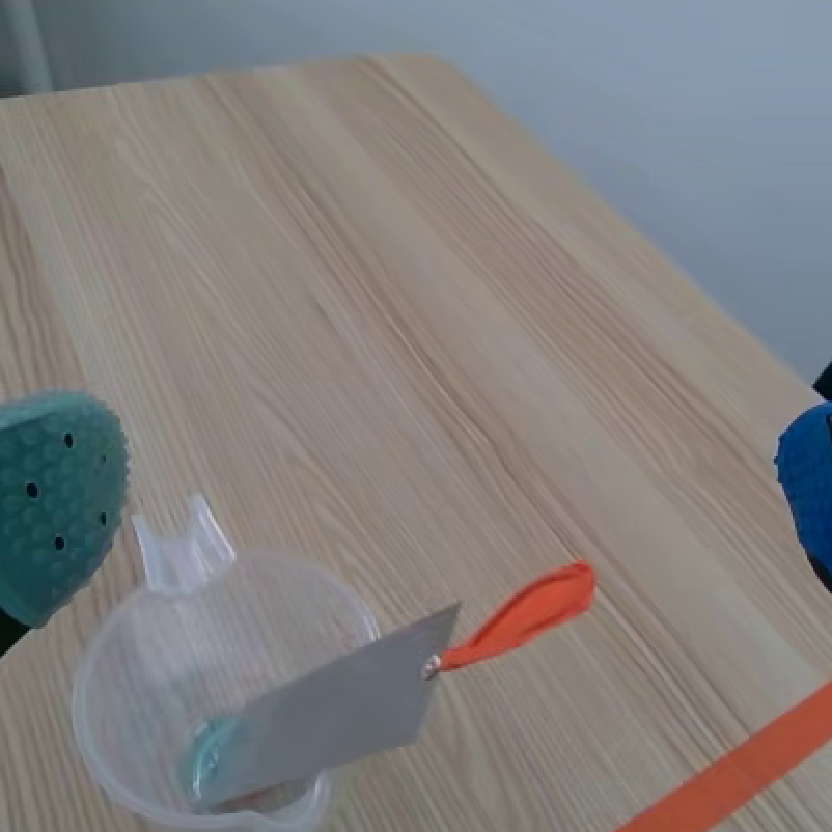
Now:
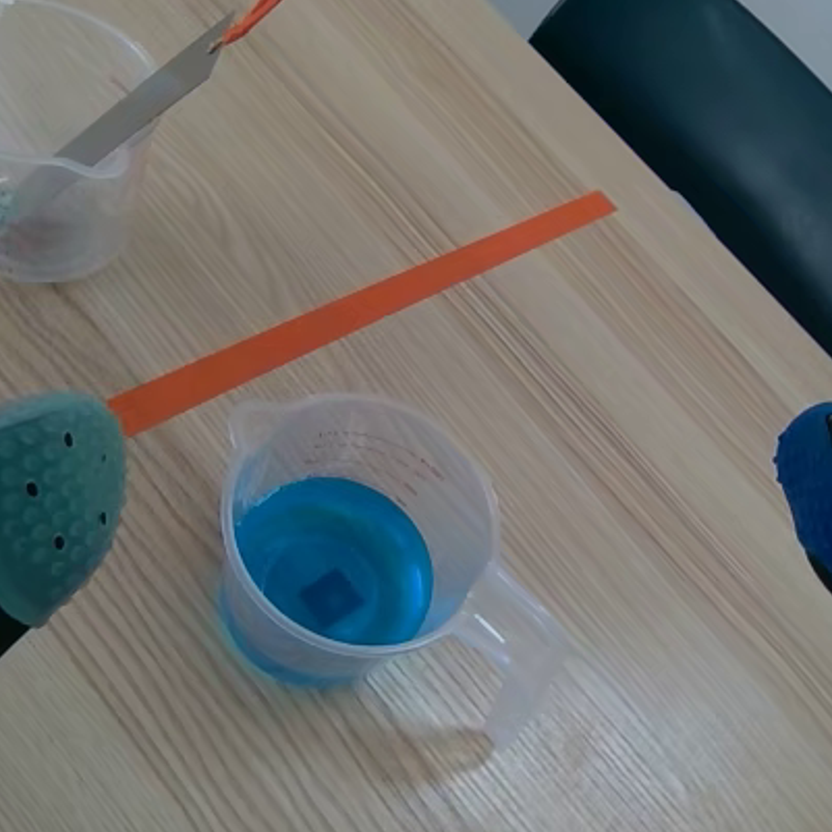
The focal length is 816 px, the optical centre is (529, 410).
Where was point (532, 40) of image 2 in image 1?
[818, 384]
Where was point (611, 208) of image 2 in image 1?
out of view
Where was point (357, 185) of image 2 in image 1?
[622, 651]
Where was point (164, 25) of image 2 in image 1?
[416, 461]
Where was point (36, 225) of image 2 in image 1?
out of view
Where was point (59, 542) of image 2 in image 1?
on the gripper
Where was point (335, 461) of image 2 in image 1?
out of view
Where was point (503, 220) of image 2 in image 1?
[808, 681]
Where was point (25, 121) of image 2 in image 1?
[250, 649]
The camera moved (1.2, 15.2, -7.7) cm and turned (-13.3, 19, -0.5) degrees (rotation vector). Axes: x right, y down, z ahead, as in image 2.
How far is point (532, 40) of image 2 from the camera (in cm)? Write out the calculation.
In image 1: (818, 384)
Lens distortion: small
Corrected for the turn = (818, 384) rotated by (13.3, -19, 0.5) degrees = (541, 196)
Shift in y = 196 - 40 = 156 px
Pixels from centre = 196 - 410 = -214 px
Depth = (focal length * move down - pixels from centre * move ahead) / shift = (816 * 15.2 - (-214) * (-7.7)) / 156 = (12403.2 - 1647.8) / 156 = 10755.4 / 156 = 68.9 cm
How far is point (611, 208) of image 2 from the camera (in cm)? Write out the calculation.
In image 1: out of view, so can't triangulate
Depth by eye ~ 55.8 cm
